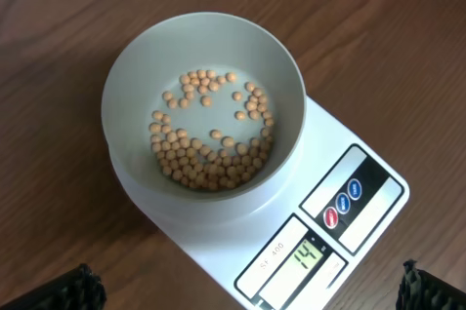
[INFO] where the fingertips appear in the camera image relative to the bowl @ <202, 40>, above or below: below
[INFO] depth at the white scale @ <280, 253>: 9.0 inches
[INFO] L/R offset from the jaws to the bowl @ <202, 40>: 1.3 inches left
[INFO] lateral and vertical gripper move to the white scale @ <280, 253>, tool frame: 0.9 inches right; 3.1 inches down
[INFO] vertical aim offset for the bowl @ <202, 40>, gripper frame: 2.4 inches up
